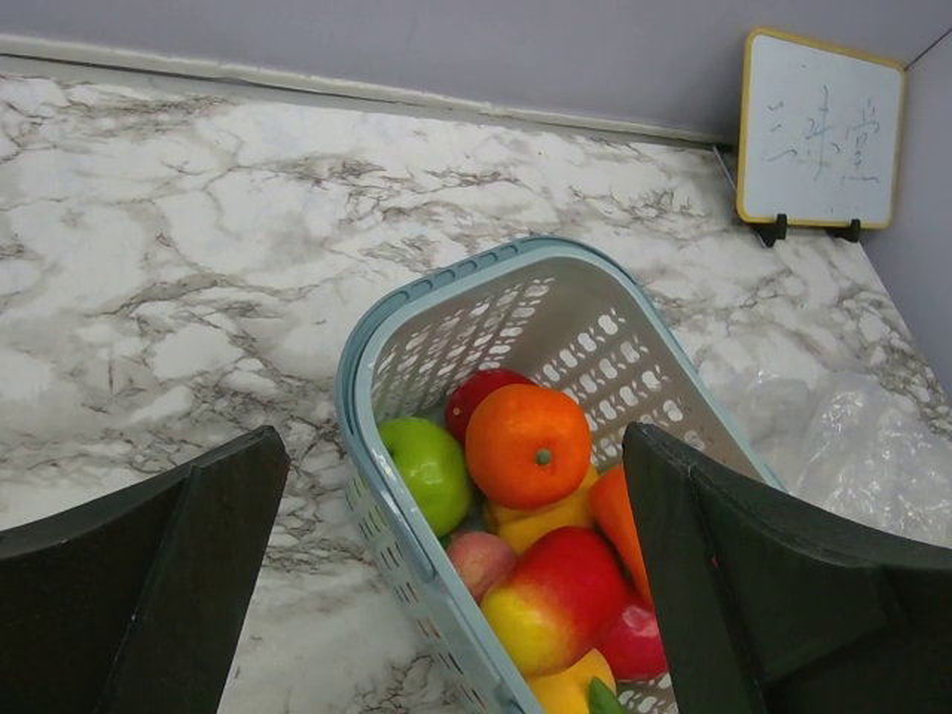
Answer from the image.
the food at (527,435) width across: 7.1 cm
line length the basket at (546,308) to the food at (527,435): 8.9 cm
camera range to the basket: 37.1 cm
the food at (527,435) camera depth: 32.7 cm
